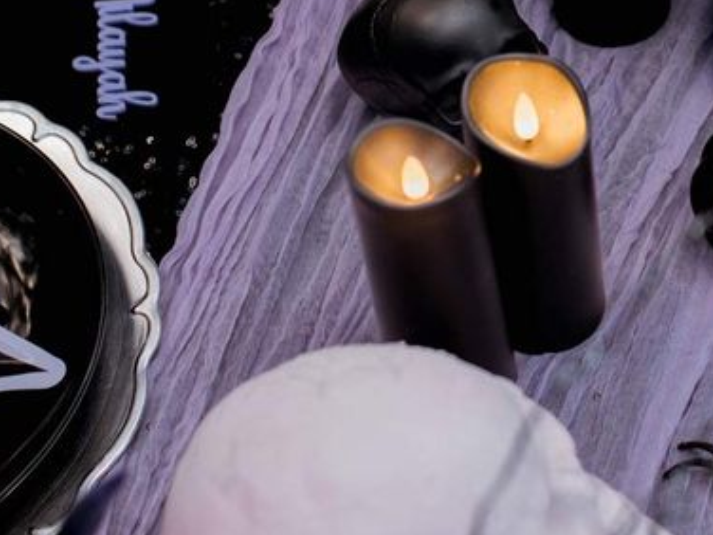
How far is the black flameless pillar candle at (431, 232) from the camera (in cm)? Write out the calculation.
Endpoints: (401, 118), (447, 354)
Actual span ~ 12.5 cm
Span in the image = sqrt((447 - 401)**2 + (354 - 118)**2) = 240 px
Focal length ~ 1970 px
Depth = focal length * actual span / span in the image = 1970 * 12.5 / 240 = 102.6 cm
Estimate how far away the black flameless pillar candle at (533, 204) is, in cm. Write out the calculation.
Endpoints: (513, 54), (563, 352)
Actual span ~ 16.6 cm
Span in the image = sqrt((563 - 513)**2 + (352 - 54)**2) = 302 px
Depth = focal length * actual span / span in the image = 1970 * 16.6 / 302 = 108.3 cm
